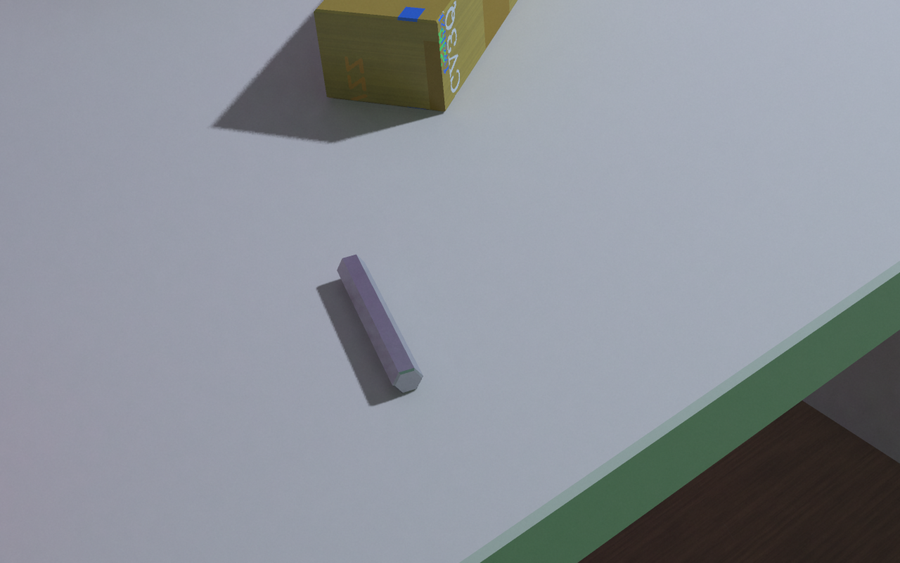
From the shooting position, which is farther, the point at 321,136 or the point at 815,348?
the point at 321,136

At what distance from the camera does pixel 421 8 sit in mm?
455

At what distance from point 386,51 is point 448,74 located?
0.024 meters

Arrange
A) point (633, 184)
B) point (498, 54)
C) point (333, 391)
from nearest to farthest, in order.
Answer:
point (333, 391), point (633, 184), point (498, 54)

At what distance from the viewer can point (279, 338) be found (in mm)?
378

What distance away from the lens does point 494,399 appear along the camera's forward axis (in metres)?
0.352

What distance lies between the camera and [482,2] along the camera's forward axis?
489mm

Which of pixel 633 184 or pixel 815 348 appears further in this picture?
pixel 633 184

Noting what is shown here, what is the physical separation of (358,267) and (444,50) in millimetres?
106

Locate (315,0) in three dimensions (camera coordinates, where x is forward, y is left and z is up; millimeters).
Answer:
(548, 57, 119)

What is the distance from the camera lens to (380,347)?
362 mm

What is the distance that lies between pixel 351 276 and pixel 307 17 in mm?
187

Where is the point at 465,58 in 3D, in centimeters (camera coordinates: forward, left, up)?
(48.1, -0.6, 8.3)

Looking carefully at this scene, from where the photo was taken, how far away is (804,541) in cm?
119.2

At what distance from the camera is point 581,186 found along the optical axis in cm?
42.7

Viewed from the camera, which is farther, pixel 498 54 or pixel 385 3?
pixel 498 54

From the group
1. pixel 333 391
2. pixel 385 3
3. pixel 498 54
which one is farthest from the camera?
pixel 498 54

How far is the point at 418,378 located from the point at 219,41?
22.8 centimetres

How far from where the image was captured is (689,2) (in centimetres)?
52.1

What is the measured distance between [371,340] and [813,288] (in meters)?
0.129

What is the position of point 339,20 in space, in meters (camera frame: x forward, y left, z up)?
(0.459, 0.039, 0.093)

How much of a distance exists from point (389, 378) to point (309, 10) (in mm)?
236

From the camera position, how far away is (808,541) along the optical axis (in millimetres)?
1191
